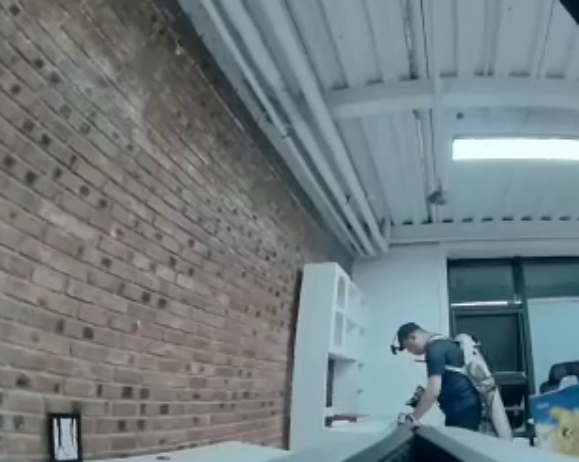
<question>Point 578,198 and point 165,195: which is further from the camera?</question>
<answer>point 578,198</answer>
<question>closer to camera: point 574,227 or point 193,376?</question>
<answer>point 193,376</answer>
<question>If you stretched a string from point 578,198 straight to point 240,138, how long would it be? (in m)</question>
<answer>3.30</answer>
